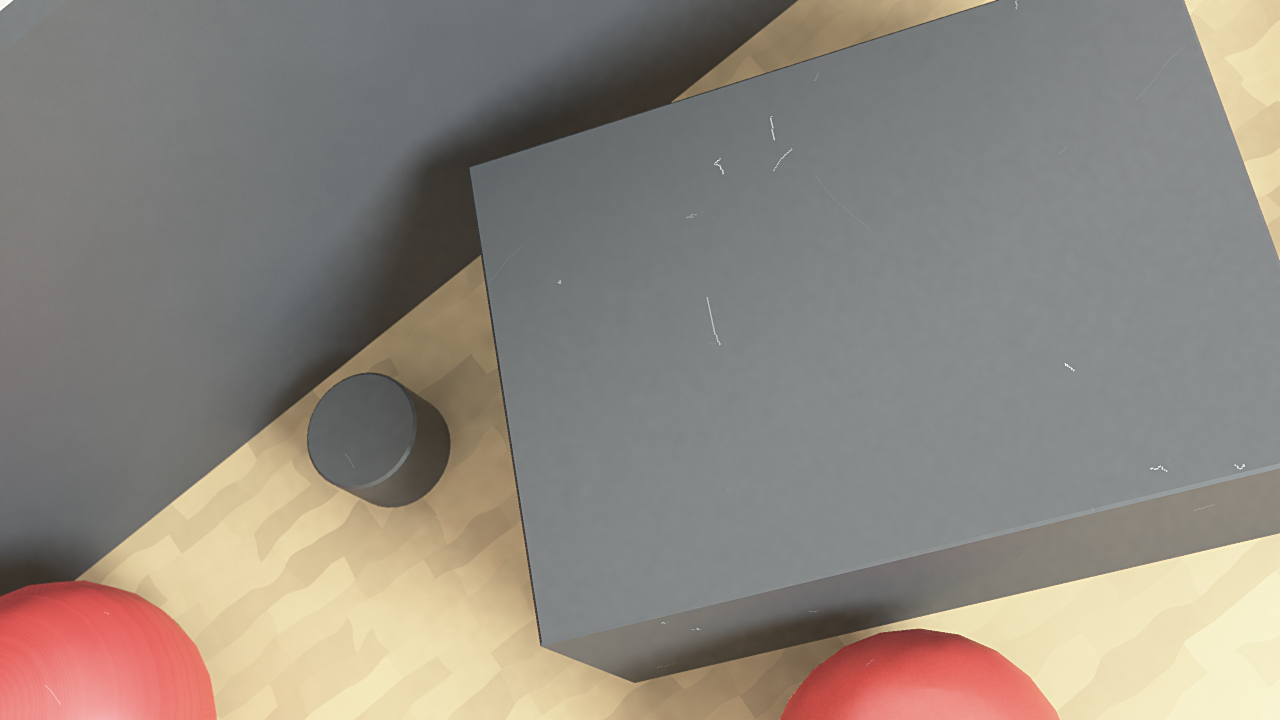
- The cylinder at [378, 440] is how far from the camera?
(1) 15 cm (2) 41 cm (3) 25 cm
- (2)
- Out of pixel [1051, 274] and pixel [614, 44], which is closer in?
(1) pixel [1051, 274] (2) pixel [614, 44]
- (1)
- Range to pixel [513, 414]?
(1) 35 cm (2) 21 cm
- (1)
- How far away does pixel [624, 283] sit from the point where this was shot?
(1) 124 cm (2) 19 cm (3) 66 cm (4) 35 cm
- (4)
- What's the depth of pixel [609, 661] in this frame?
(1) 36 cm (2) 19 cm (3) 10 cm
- (1)
